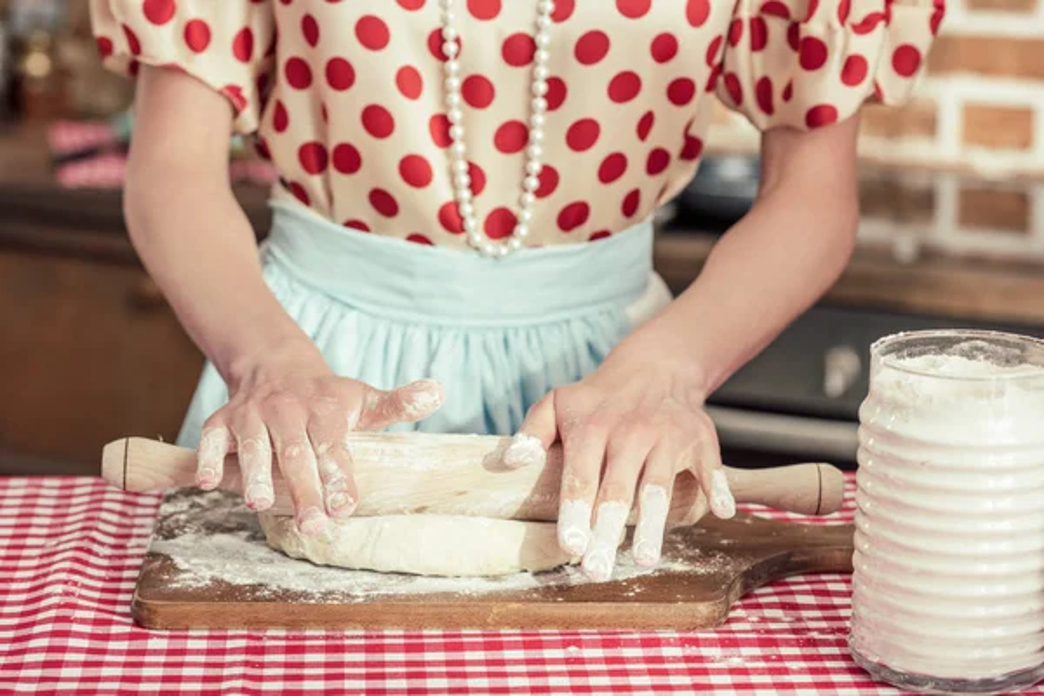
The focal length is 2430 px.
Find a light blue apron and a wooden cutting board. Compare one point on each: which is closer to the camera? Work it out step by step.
Light blue apron: at (453, 315), depth ≈ 161.4 cm
Wooden cutting board: at (301, 594), depth ≈ 134.1 cm
Depths: 134.1 < 161.4
Closer: wooden cutting board
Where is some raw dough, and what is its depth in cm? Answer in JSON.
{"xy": [421, 545], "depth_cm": 137.3}
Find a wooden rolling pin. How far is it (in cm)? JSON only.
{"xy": [467, 481], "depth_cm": 140.0}
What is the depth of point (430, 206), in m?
1.59
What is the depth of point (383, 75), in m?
1.56
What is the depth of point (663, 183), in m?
1.66
